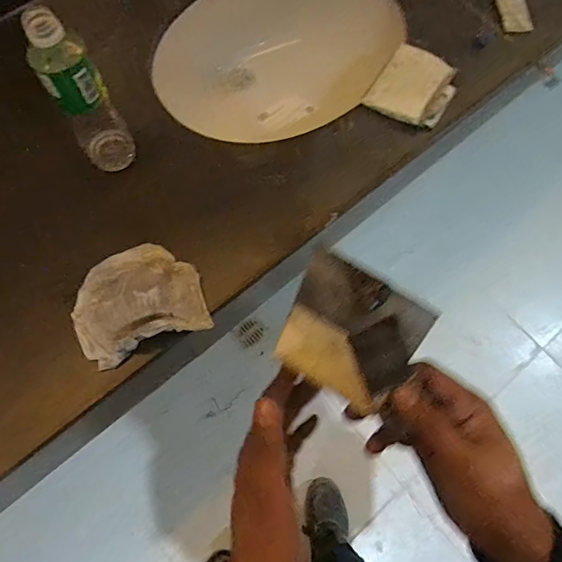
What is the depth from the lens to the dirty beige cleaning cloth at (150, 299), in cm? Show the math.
Edge pixels: (73, 328), (199, 276)
Actual span across the line of sight ~ 16.4 cm
Span in pixels = sqrt((199 - 73)**2 + (328 - 276)**2) = 136 px
Focal length ~ 450 px
Distance = focal length * actual span / span in pixels = 450 * 16.4 / 136 = 54.3 cm
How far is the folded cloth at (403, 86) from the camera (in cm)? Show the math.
Edge pixels: (433, 54), (395, 119)
Actual span across the line of sight ~ 11.0 cm
Span in pixels = sqrt((433 - 395)**2 + (119 - 54)**2) = 75 px
Distance = focal length * actual span / span in pixels = 450 * 11.0 / 75 = 66.0 cm
